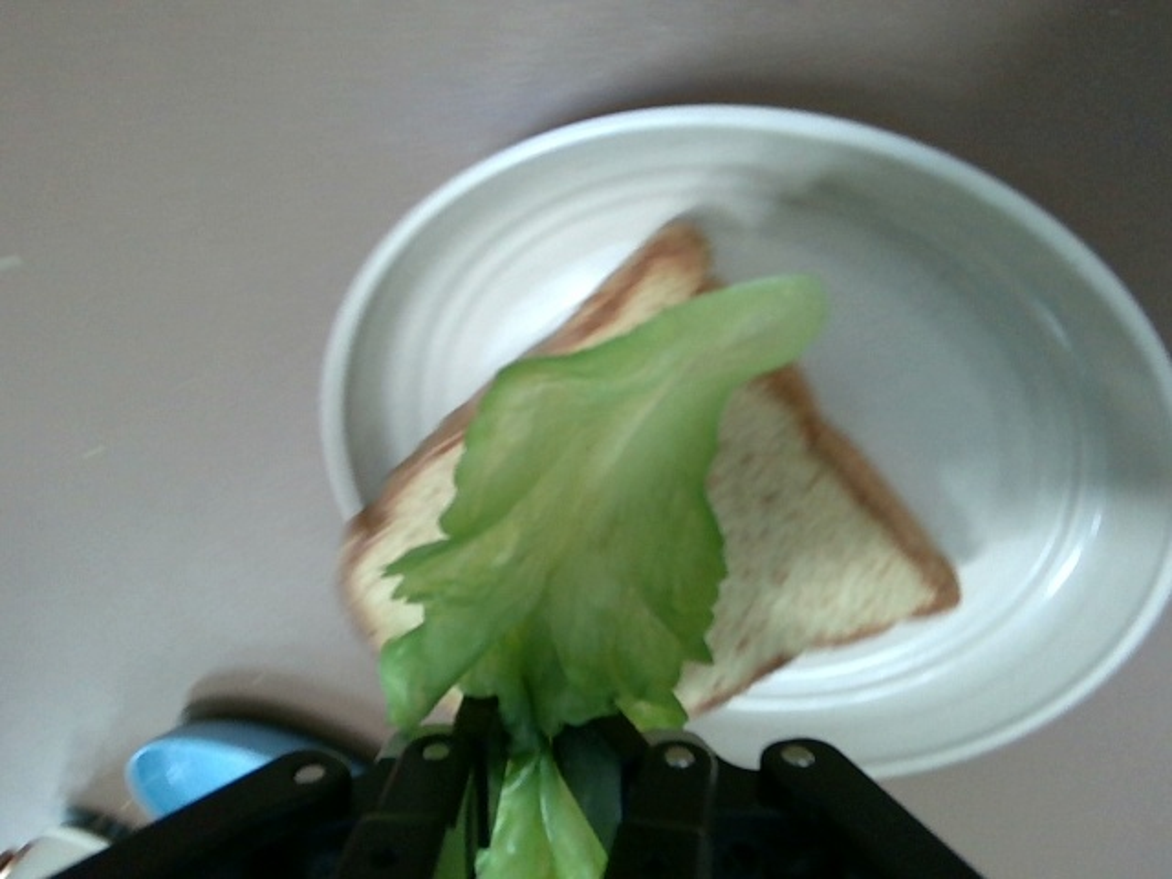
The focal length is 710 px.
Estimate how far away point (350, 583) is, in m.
0.196
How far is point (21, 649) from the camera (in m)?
0.401
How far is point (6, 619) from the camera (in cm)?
38.3
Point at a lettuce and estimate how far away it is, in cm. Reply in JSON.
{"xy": [572, 577], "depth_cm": 12.5}
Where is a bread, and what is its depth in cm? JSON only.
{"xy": [832, 563], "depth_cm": 16.5}
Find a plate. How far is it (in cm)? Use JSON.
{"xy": [986, 361], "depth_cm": 15.0}
